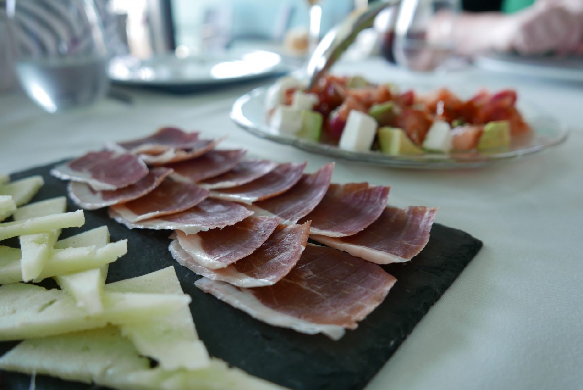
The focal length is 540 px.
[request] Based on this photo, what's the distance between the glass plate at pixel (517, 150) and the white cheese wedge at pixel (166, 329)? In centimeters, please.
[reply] 23.4 centimeters
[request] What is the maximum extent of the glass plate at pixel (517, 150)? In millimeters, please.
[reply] 208 millimeters
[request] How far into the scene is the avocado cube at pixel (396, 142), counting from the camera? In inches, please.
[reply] 13.0 inches
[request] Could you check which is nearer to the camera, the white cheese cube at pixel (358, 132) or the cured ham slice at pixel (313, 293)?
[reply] the cured ham slice
